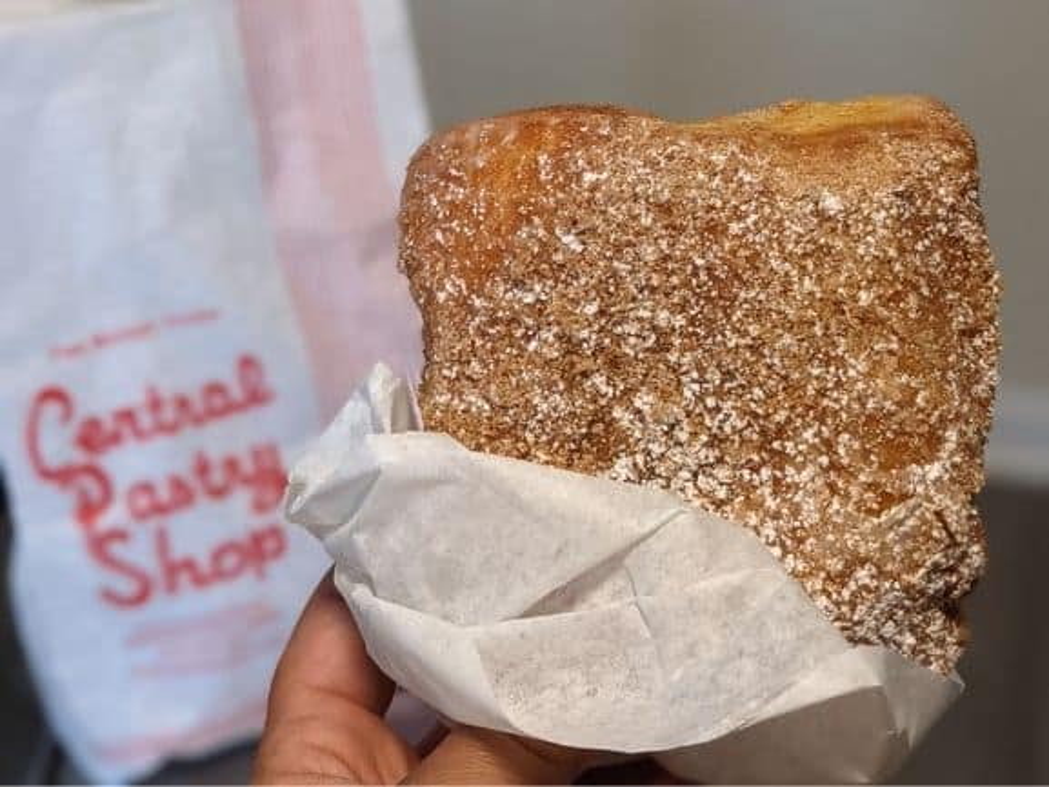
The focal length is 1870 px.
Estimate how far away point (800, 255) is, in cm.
34.2
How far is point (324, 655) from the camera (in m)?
0.415
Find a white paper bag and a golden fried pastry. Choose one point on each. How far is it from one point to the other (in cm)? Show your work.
White paper bag: pixel (591, 607), depth ≈ 34.0 cm
Golden fried pastry: pixel (733, 331), depth ≈ 34.2 cm
Difference across the image ≈ 5.7 cm
Depth difference = 34.2 - 34.0 = 0.2 cm
Straight-line distance = sqrt(difference across the image^2 + depth difference^2) = sqrt(5.7^2 + 0.2^2) = 5.7 cm
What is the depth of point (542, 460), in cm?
34.7
